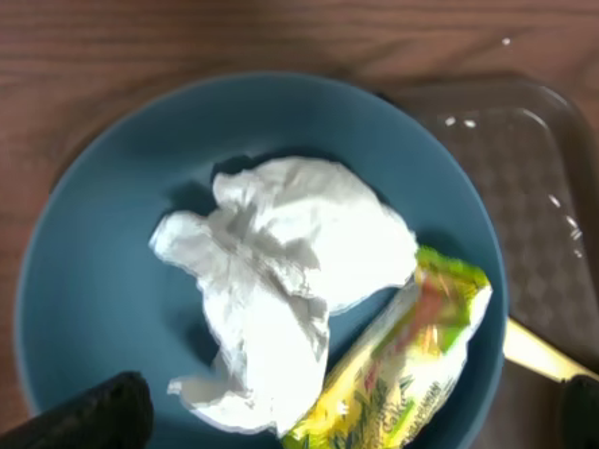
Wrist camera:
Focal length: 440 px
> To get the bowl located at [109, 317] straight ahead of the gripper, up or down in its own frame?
Down.
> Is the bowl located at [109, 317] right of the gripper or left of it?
Left.
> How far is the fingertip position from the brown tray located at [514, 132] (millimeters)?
229 mm.
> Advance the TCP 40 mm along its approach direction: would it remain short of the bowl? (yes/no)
Yes.
